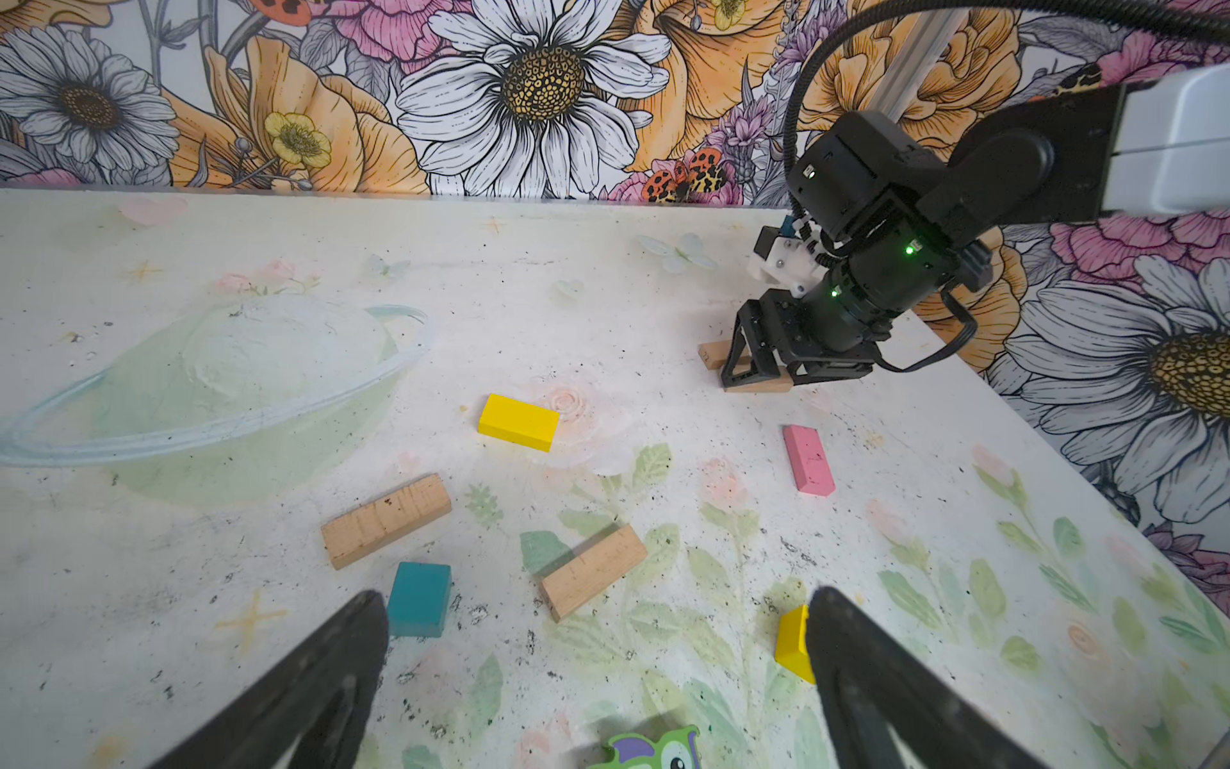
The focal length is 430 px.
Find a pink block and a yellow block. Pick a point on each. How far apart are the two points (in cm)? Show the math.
Pink block: pixel (813, 476), depth ≈ 38.4 cm
Yellow block: pixel (510, 420), depth ≈ 35.2 cm
Difference in the image plane ≈ 26.8 cm
Depth difference = 38.4 − 35.2 = 3.2 cm
Straight-line distance = √(difference in the image plane² + depth difference²) = √(26.8² + 3.2²) = 27.0 cm
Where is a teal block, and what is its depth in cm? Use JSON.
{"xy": [420, 586], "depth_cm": 25.0}
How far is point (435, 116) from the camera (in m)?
0.521
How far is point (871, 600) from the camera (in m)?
0.340
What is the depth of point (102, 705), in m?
0.213
